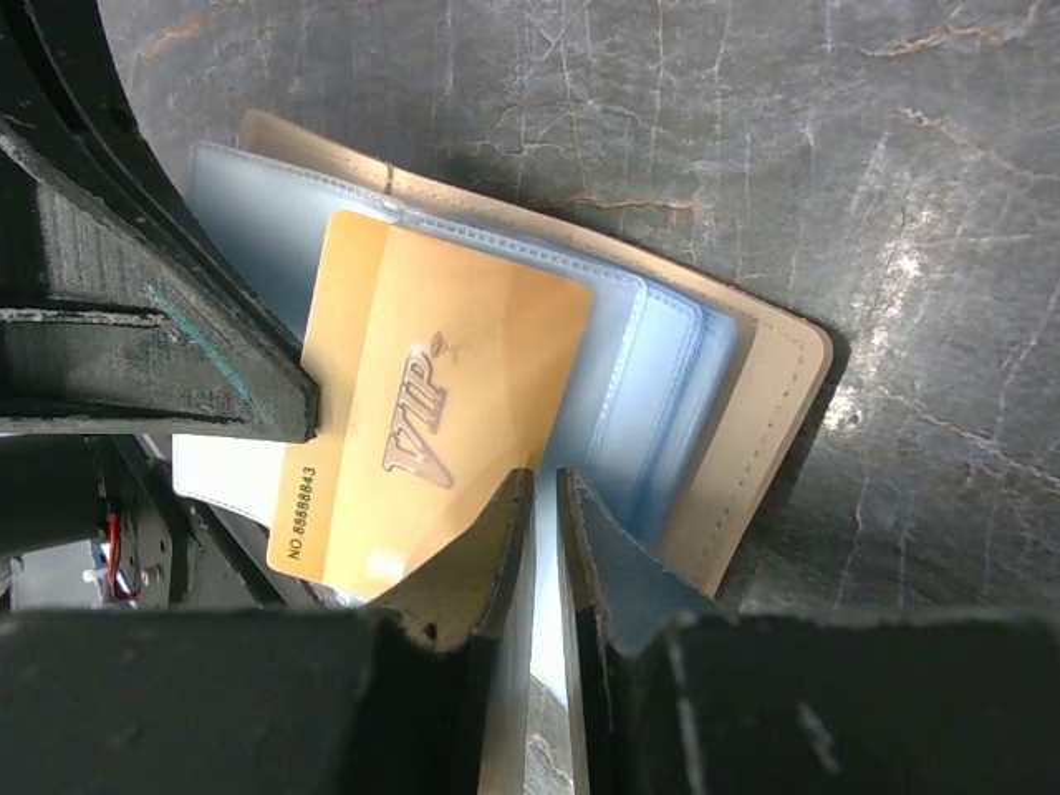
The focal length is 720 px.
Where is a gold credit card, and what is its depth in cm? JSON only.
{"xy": [441, 340], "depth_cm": 14.5}
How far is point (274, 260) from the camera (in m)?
0.163
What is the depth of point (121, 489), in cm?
37.3
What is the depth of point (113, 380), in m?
0.148
